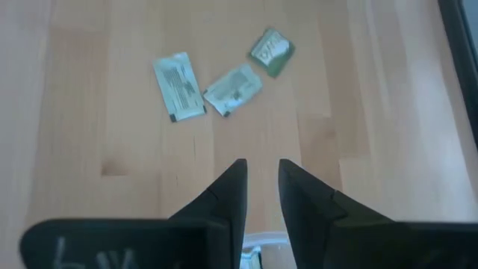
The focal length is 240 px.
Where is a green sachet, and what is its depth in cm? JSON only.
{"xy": [271, 52], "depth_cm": 27.1}
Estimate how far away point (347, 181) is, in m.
0.269
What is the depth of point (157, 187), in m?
0.208
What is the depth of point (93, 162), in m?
0.197
